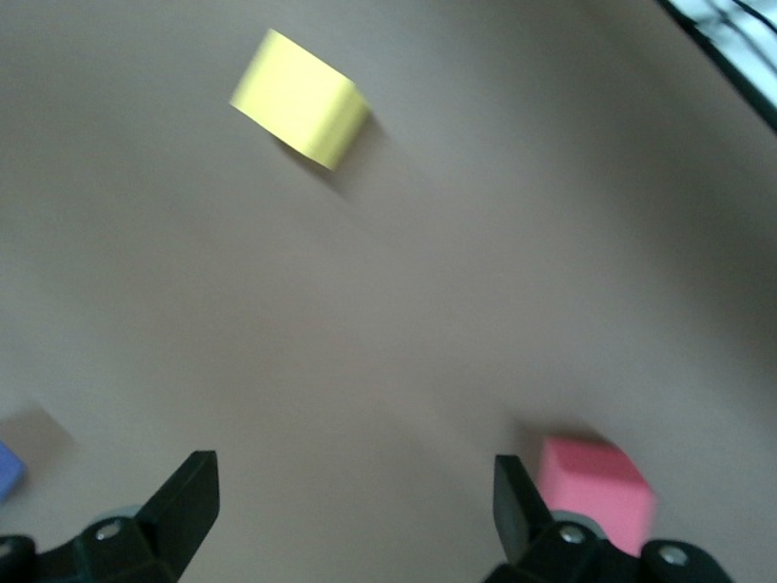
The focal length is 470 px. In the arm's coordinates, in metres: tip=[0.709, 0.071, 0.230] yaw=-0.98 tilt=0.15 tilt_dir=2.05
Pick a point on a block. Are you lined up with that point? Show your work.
Block: pixel (289, 91)
Where the gripper would land: (417, 337)
Gap right in the image ~ -0.080 m
Gap up in the image ~ 0.182 m
Image right, in the arm's axes = (cos(yaw), sin(yaw)) = (cos(-0.98), sin(-0.98)) = (0.557, -0.830)
Image up, in the arm's axes = (-sin(yaw), cos(yaw)) = (0.830, 0.557)
Move = gap right * image right + gap up * image up = -0.080 * (0.557, -0.830) + 0.182 * (0.830, 0.557) = (0.106, 0.168) m
Target = tip + move = (0.709, 0.071) + (0.106, 0.168) = (0.815, 0.239) m
Length of the move = sqrt(0.106**2 + 0.168**2) = 0.199 m
Lined up (within 0.02 m)? 0.199 >= 0.02, so no
